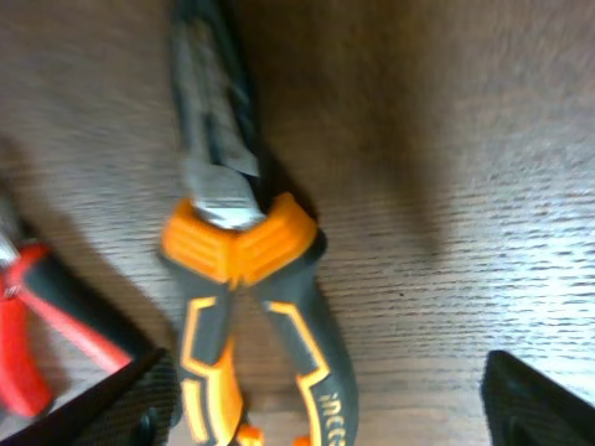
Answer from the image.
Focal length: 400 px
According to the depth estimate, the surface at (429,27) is 8.3 cm from the camera.
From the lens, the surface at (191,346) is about 11.6 cm away.
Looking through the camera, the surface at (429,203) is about 10.2 cm away.
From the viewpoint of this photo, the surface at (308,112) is 9.7 cm away.
